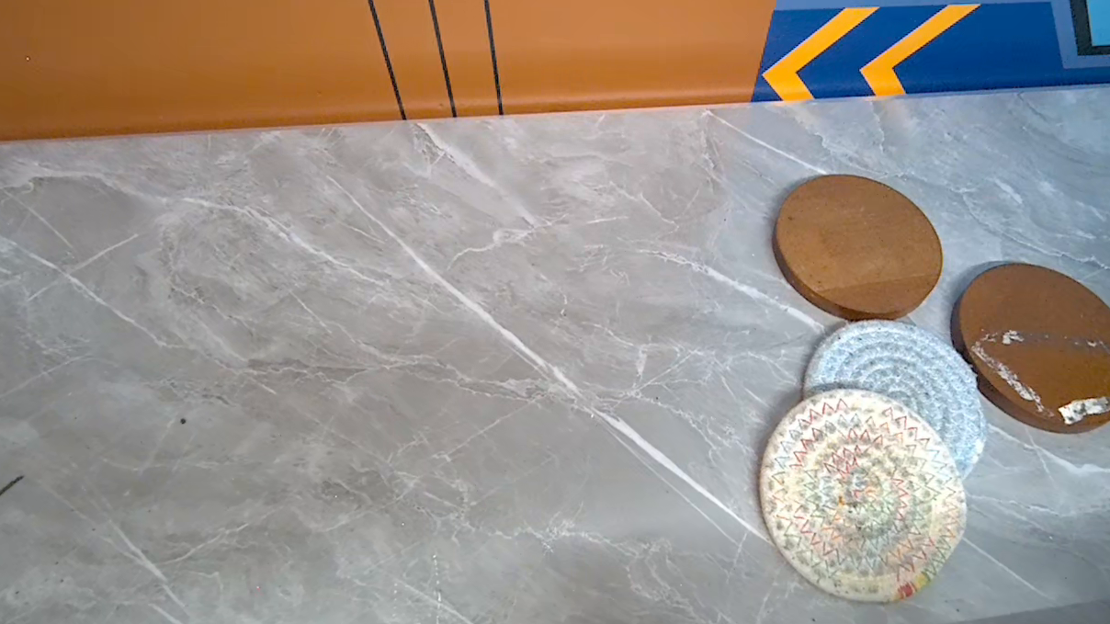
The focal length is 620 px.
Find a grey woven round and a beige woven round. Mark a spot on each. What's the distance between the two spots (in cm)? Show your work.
Grey woven round: pixel (894, 365), depth ~ 36.9 cm
Beige woven round: pixel (859, 495), depth ~ 32.3 cm
Gap across the image ~ 7.4 cm
Depth gap = 36.9 - 32.3 = 4.6 cm
Total distance = sqrt(gap across the image**2 + depth gap**2) = sqrt(7.4**2 + 4.6**2) = 8.7 cm
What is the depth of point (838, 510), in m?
0.32
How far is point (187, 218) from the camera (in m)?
0.39
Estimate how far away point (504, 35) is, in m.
0.43
